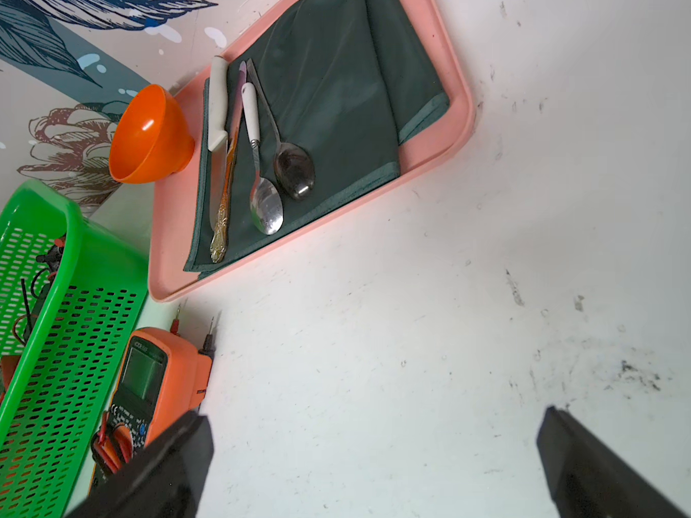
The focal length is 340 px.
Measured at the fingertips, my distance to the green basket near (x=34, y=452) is 17.1 inches.
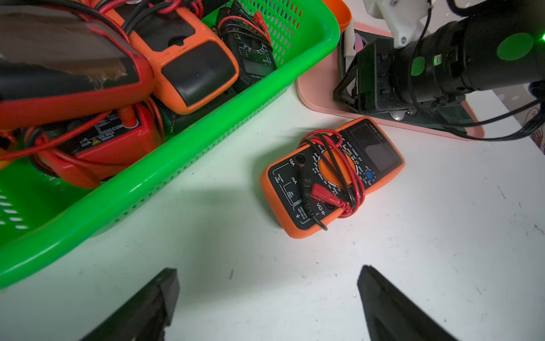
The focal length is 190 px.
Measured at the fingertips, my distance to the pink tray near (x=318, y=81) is 11.8 inches.
